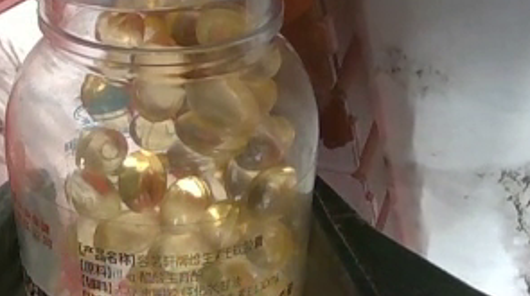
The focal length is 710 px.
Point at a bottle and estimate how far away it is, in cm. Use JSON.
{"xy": [164, 112], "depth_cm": 9.6}
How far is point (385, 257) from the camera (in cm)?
9.2
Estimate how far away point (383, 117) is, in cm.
17.1
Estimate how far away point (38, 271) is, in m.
0.11
